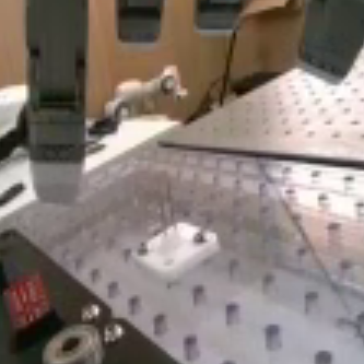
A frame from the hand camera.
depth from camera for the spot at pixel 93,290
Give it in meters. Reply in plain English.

The camera is separated from the spot at pixel 93,290 by 0.25 m.

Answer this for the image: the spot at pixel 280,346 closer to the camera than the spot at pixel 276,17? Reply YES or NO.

YES

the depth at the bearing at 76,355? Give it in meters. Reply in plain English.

The depth at the bearing at 76,355 is 0.16 m.

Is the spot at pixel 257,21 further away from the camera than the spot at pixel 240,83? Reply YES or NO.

YES

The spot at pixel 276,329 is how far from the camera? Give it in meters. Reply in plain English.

The spot at pixel 276,329 appears at a camera distance of 0.19 m.

